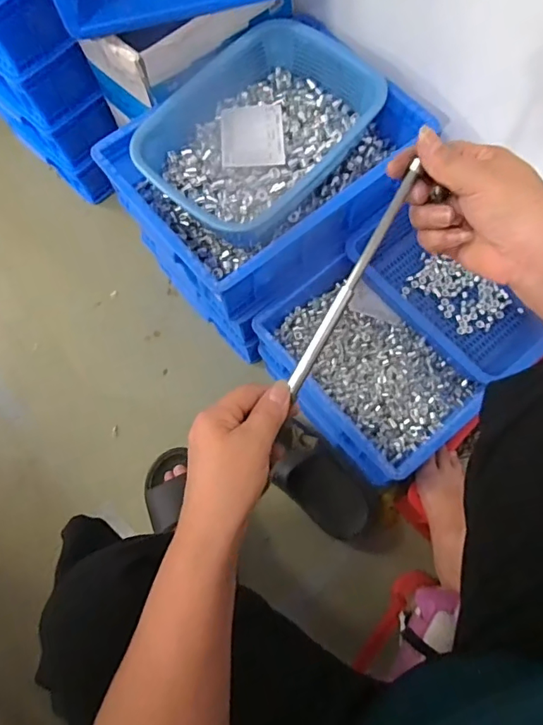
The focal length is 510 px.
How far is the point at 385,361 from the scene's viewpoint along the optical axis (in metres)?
0.763

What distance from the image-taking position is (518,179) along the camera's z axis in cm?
31.9

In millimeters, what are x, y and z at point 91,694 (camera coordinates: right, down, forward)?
(-131, 241, 367)

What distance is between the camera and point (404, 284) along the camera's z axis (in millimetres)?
830

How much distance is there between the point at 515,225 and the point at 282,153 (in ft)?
1.560

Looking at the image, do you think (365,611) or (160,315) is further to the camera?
(160,315)

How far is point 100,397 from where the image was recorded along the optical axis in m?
0.923

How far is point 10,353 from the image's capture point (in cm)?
96.8

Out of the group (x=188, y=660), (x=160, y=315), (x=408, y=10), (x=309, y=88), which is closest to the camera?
(x=188, y=660)

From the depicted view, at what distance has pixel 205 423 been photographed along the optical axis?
36.0 cm

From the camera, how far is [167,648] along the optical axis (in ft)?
1.036

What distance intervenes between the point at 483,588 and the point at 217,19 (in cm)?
76.8

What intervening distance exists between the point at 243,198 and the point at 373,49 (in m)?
0.299

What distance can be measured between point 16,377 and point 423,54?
862 mm

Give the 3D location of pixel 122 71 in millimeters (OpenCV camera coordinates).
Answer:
(-213, -417, 724)

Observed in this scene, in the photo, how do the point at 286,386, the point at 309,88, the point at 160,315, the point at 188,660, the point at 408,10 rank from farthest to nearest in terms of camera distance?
the point at 160,315, the point at 309,88, the point at 408,10, the point at 286,386, the point at 188,660

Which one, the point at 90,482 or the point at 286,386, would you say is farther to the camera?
the point at 90,482

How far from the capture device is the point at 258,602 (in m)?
0.486

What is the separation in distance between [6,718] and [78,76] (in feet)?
3.267

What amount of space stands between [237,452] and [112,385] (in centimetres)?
65.1

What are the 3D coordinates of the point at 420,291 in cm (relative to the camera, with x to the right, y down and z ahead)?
(24.4, -11.7, 83.0)

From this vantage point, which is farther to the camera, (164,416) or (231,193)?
(164,416)

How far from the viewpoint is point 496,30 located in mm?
608
